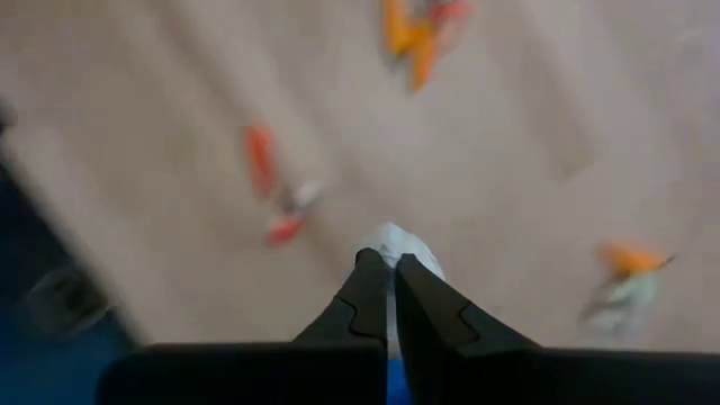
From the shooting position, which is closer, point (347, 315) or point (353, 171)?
point (347, 315)

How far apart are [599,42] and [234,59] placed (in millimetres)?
296

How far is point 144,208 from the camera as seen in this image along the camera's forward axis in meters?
0.297

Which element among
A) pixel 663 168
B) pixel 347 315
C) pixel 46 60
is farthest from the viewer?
pixel 663 168

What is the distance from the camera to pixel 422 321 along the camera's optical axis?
0.073 meters

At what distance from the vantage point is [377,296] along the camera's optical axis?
76 millimetres

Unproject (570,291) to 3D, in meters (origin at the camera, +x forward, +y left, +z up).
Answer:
(0.316, -0.182, -0.076)

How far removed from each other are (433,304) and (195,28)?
302mm

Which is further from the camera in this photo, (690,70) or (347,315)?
(690,70)

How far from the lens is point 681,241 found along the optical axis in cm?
31.5

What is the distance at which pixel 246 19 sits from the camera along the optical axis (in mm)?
286

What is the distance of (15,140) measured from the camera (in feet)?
0.946

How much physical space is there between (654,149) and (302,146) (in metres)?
0.297

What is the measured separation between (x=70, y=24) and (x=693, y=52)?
50.2 cm

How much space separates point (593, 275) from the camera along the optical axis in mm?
315

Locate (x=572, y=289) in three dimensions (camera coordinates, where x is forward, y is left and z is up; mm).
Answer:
(315, -182, -74)

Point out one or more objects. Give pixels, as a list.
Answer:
- small white bulb (402, 244)

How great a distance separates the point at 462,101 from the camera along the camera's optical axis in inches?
11.71
